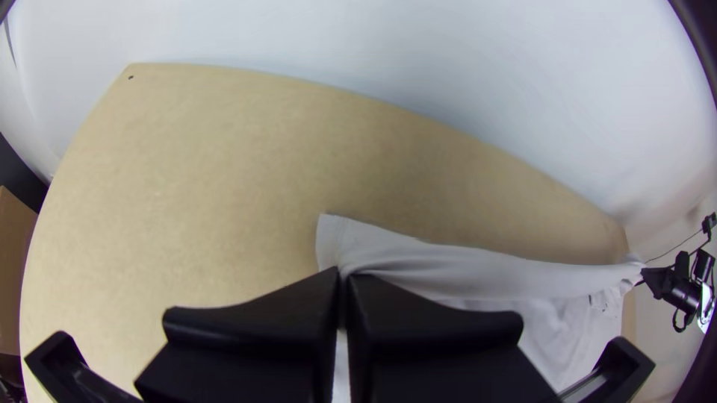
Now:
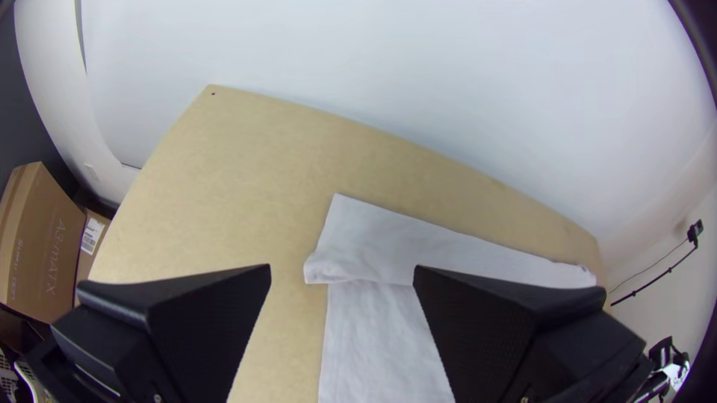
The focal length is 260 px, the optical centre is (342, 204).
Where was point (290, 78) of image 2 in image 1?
[239, 31]
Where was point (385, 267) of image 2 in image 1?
hidden
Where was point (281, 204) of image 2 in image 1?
[220, 283]
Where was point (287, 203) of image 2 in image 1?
[231, 279]
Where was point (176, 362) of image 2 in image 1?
on the gripper
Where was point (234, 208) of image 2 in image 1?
[143, 296]
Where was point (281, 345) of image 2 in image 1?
out of view
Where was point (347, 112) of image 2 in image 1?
[339, 77]
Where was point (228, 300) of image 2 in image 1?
on the gripper
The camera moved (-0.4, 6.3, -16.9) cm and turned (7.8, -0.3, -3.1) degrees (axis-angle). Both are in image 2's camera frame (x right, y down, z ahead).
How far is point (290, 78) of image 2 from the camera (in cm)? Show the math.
In image 1: (239, 31)
Lens distortion: too large to triangulate
Depth ≈ 38.2 cm
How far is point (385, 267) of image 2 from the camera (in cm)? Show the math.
In image 1: hidden, so can't triangulate
Depth ≈ 29.5 cm
